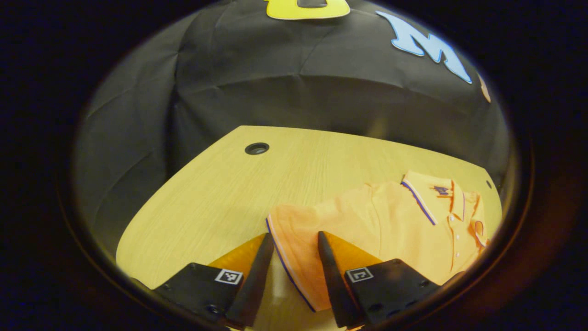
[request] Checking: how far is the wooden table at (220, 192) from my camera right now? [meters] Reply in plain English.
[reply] Relative to the camera, the wooden table at (220, 192) sits at a depth of 0.199 meters.
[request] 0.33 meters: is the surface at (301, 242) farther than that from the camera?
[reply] No.
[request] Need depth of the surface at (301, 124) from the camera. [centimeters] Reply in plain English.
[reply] Along the camera's viewing axis, the surface at (301, 124) is 45.2 centimeters out.
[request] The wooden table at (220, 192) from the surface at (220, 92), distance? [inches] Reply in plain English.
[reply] The surface at (220, 92) lies at a distance from the wooden table at (220, 192) of about 18.4 inches.
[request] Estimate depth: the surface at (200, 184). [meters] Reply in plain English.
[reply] Along the camera's viewing axis, the surface at (200, 184) is 0.211 meters out.
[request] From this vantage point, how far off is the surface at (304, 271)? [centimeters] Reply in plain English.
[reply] Along the camera's viewing axis, the surface at (304, 271) is 10.4 centimeters out.
